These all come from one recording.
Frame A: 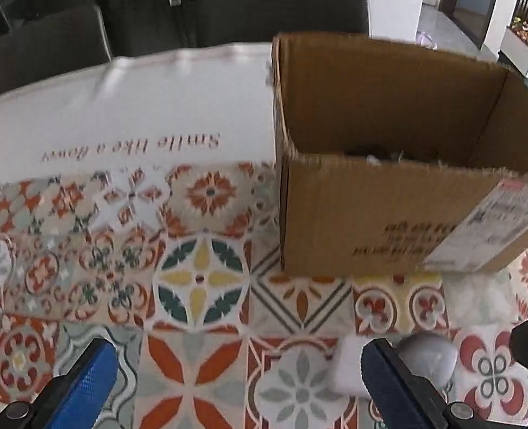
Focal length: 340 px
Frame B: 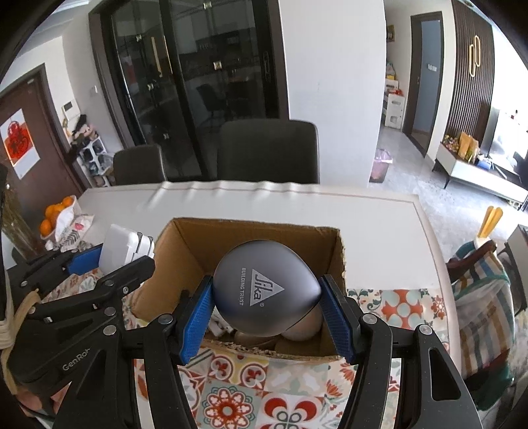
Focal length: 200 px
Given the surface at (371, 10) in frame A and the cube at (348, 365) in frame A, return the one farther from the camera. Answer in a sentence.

Of the pair the surface at (371, 10) in frame A and the cube at (348, 365) in frame A, the one farther out is the surface at (371, 10) in frame A.

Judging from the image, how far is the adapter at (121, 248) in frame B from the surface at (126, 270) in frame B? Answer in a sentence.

A string stretched from the adapter at (121, 248) in frame B to the surface at (126, 270) in frame B would measure 2.1 centimetres.

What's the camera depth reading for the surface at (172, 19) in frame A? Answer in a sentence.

Seen from the camera, the surface at (172, 19) in frame A lies at a depth of 131.8 centimetres.

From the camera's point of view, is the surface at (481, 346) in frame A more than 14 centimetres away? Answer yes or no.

yes

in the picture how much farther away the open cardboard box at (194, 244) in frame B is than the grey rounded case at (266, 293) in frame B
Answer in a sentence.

The distance from the camera to the open cardboard box at (194, 244) in frame B exceeds that to the grey rounded case at (266, 293) in frame B by 21.3 centimetres.

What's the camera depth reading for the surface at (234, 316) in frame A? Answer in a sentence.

Along the camera's viewing axis, the surface at (234, 316) in frame A is 27.2 centimetres out.

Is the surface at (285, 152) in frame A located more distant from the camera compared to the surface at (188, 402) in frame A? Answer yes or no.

no

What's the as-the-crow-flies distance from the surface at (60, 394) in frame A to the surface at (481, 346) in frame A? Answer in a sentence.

The estimated distance from the surface at (481, 346) in frame A to the surface at (60, 394) in frame A is 31.9 centimetres.

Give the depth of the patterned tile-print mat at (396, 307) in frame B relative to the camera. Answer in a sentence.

The range from the camera to the patterned tile-print mat at (396, 307) in frame B is 29.0 centimetres.

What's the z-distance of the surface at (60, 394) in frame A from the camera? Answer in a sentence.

The camera sees the surface at (60, 394) in frame A at a depth of 6.8 centimetres.

